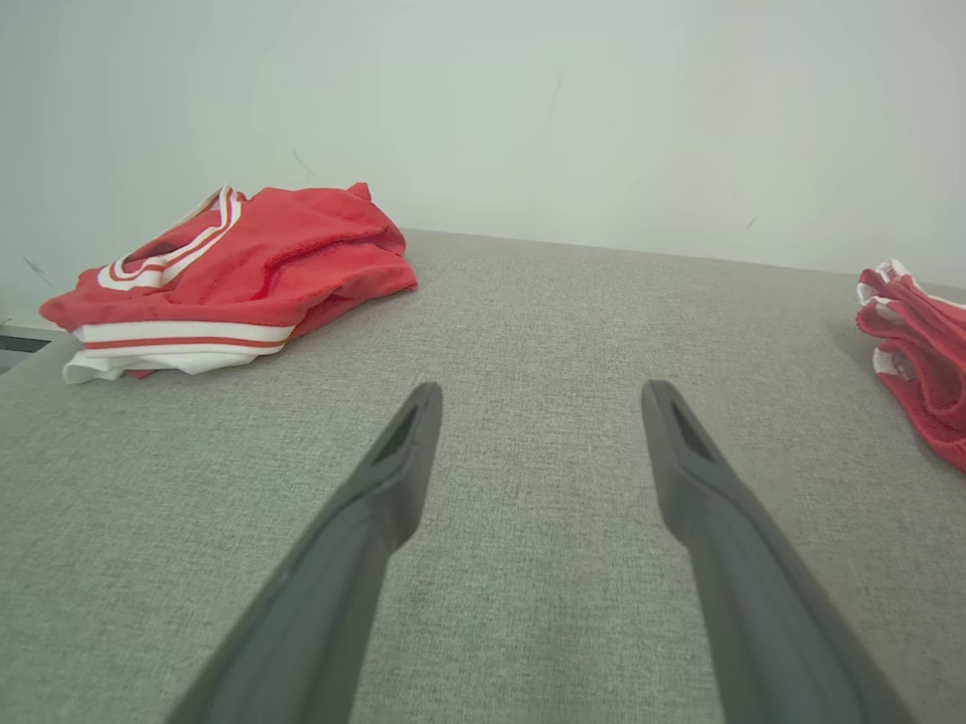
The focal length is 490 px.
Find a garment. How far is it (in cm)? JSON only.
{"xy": [274, 259], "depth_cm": 30.2}
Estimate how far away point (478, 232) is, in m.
0.661
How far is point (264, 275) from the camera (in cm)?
29.6
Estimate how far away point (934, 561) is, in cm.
20.8
